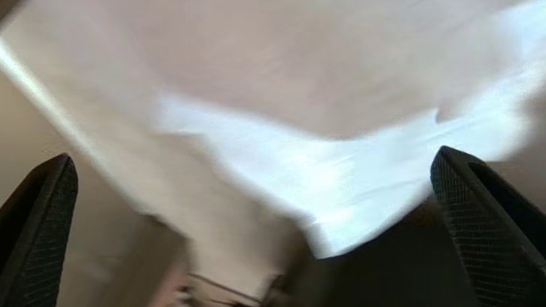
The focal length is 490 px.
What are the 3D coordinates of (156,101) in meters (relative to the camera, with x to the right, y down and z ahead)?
(-0.142, -0.063, 0.588)

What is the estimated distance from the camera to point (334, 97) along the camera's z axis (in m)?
0.45

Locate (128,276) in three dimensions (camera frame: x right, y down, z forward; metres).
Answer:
(-0.255, 0.216, 0.832)

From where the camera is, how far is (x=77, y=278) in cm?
77.8

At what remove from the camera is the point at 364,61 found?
1.342 ft

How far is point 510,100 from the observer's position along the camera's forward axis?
14.86 inches

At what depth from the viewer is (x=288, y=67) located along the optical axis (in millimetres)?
449

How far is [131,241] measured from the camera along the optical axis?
2.820 feet

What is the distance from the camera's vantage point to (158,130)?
641 millimetres

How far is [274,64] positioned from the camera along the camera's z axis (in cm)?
45.3

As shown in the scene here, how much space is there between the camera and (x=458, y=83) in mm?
386

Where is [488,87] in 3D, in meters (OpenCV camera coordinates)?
(0.151, -0.046, 0.379)
